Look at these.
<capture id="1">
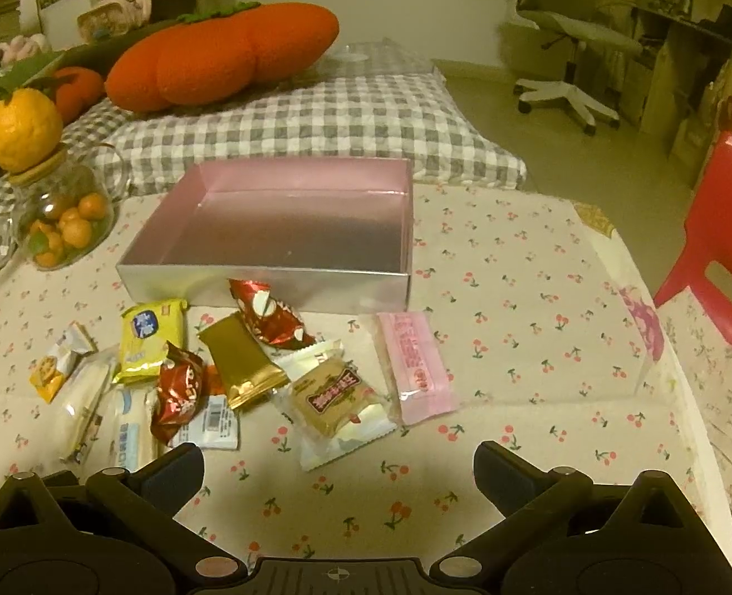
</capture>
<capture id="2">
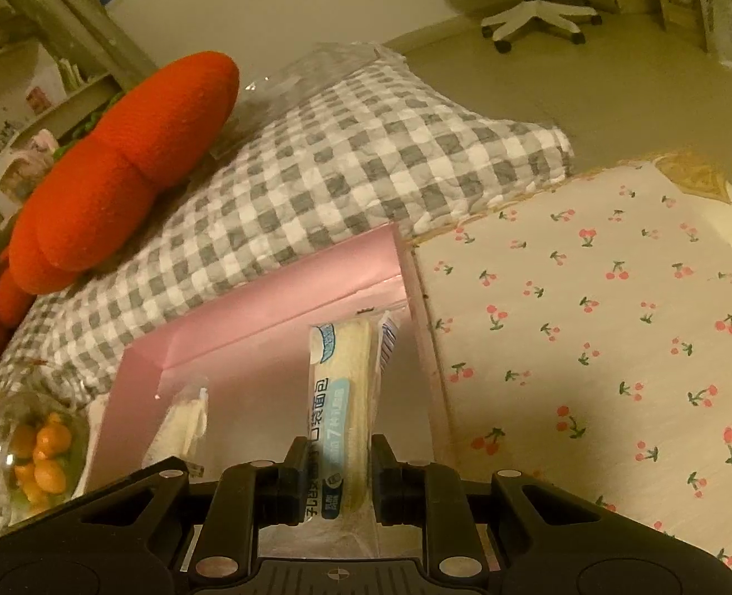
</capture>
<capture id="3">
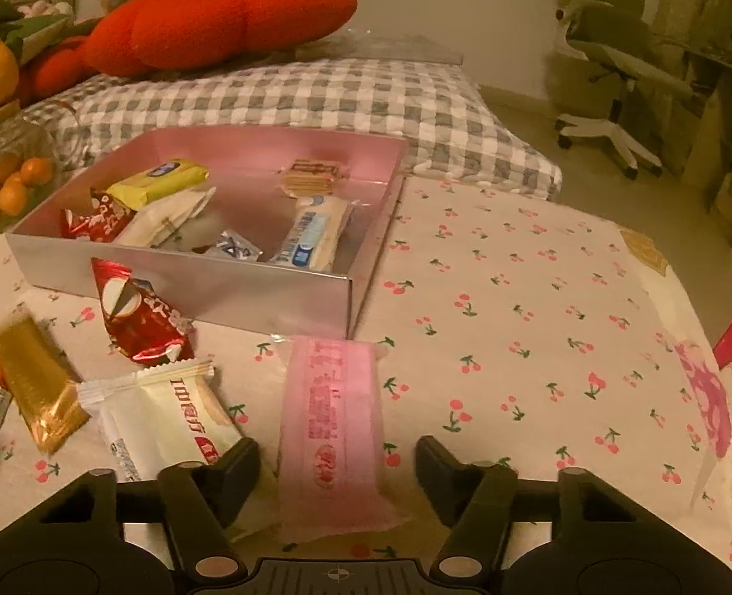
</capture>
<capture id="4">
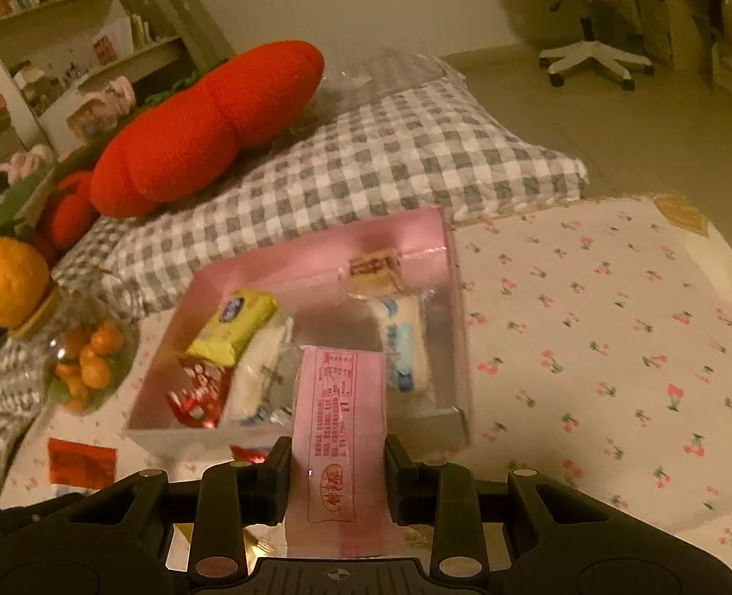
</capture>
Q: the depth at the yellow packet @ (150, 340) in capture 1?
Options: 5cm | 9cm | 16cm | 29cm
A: 29cm
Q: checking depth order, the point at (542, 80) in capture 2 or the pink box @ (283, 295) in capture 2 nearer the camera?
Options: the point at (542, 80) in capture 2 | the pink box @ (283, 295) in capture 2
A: the pink box @ (283, 295) in capture 2
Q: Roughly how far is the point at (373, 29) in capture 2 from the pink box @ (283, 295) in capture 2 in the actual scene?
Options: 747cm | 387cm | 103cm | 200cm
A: 200cm
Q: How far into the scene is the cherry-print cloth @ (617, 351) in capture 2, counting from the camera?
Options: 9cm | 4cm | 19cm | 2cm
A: 19cm
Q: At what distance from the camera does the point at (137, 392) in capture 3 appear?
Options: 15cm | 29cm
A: 15cm
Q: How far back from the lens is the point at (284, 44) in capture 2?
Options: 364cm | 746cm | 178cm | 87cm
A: 178cm
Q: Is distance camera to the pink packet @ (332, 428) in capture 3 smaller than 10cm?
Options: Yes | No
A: No
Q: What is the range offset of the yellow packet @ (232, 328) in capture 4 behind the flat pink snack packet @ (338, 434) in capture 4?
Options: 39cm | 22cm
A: 22cm
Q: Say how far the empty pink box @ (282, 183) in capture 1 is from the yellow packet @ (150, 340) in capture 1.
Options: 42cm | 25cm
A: 25cm
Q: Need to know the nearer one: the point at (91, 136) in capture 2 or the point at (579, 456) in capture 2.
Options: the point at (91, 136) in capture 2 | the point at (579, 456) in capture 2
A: the point at (579, 456) in capture 2
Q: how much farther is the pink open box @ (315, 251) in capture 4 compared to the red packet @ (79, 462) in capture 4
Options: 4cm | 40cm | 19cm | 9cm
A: 19cm
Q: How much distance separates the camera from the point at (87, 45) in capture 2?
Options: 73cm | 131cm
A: 131cm
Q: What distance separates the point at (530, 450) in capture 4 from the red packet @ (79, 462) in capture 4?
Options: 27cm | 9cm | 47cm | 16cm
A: 27cm
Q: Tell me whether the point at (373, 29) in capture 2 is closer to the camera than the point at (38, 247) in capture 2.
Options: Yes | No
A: No
